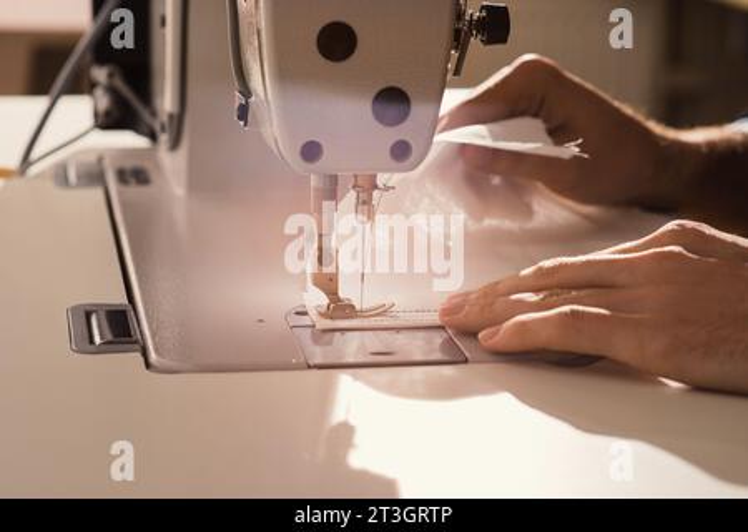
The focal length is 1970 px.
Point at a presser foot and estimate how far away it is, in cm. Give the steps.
Pixel: (353, 311)
Edges: (318, 311), (393, 308)
Apparent size = √((393 − 318)² + (311 − 308)²) = 75 px
Physical size ≈ 2.9 cm
Distance = focal length × physical size ÷ apparent size = 1970 × 2.9 ÷ 75 = 76.2 cm
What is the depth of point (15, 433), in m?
0.665
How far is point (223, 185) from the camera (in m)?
0.940
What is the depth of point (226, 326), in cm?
75.5
